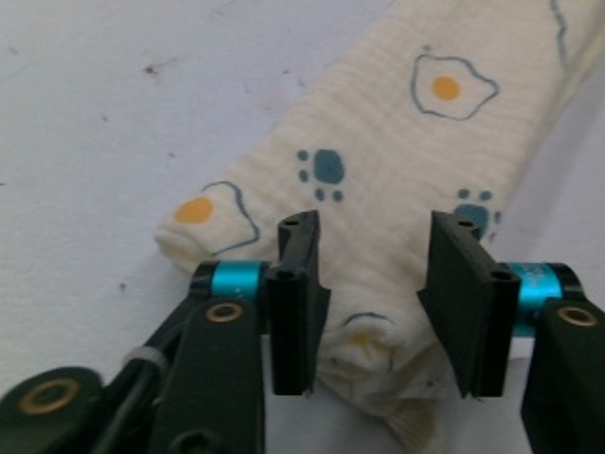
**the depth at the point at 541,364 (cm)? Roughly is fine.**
7

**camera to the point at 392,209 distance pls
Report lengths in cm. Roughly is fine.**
12

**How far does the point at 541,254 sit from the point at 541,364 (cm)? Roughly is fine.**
7

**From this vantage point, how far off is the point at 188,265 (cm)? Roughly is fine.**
10

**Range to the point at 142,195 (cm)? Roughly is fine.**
14

